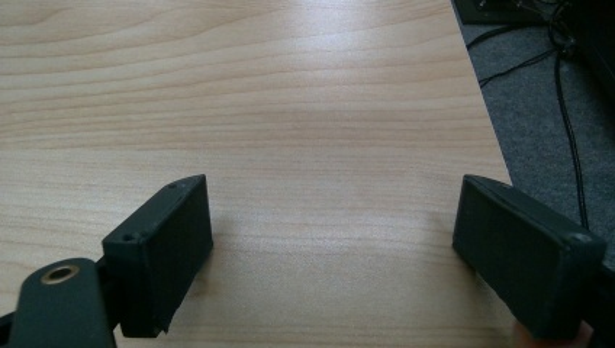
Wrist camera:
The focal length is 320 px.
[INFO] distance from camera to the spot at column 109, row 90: 13.4 cm
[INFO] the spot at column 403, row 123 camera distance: 12.6 cm
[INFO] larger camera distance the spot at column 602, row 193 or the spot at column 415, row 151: the spot at column 602, row 193
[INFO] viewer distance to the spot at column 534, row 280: 6.3 cm
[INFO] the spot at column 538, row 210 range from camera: 6.6 cm
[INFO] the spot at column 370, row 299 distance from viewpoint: 9.4 cm
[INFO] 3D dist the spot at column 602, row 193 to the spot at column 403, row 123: 107.0 cm
